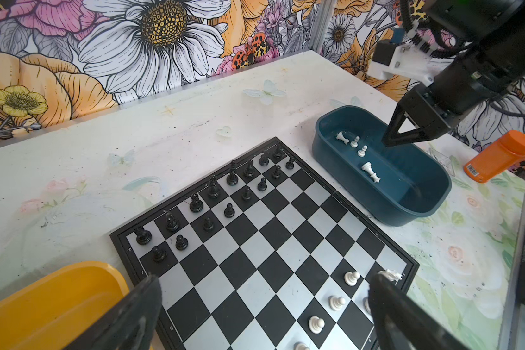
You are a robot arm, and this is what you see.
Would taping a card over the right half of the image leave the yellow tray seen at (30, 325) mostly uncovered?
(1) yes (2) no
Answer:
1
If the camera pans steadily, which direction, left or right, makes the yellow tray seen at (30, 325) drop out of view soonest?
(1) right (2) left
Answer:
1
